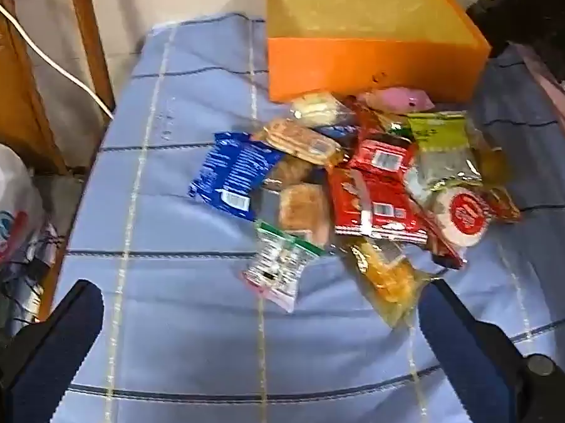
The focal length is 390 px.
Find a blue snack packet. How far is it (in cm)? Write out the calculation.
Location: (235, 167)
Edges: (219, 209), (251, 138)
Span in the image = sqrt((251 - 219)**2 + (209 - 138)**2) = 78 px
Physical span ~ 9.5 cm
Depth = focal length * physical span / span in the image = 390 * 9.5 / 78 = 47.5 cm
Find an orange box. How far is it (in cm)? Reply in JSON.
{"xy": [322, 51], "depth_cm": 50.3}
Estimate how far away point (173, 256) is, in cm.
43.4
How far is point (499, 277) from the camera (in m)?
0.389
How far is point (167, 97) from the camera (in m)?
0.600
